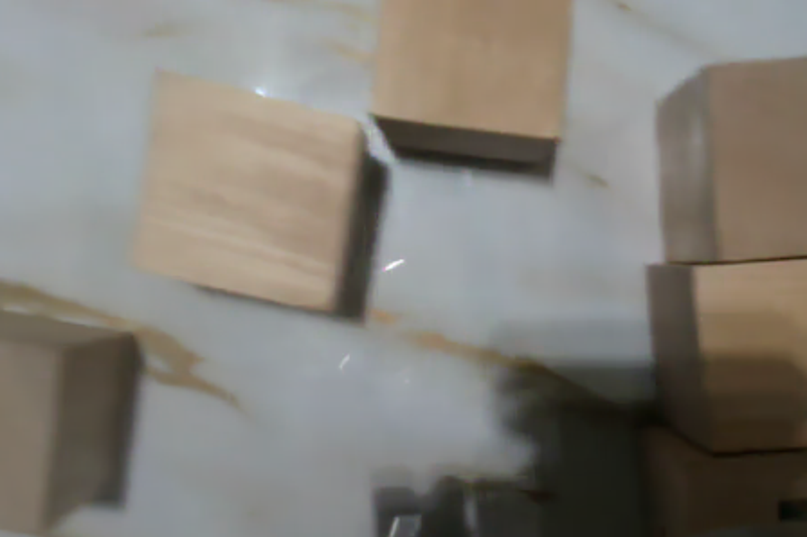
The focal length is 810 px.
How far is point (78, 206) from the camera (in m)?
0.30
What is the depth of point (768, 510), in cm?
25.5
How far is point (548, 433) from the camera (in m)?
0.31
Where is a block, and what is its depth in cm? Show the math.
Pixel: (777, 127)
Edge pixels: (773, 61), (785, 256)
Size in the image = sqrt((785 - 773)**2 + (256 - 61)**2) = 195 px
Actual size ~ 5.7 cm
Depth = focal length * actual size / size in the image = 810 * 5.7 / 195 = 23.7 cm
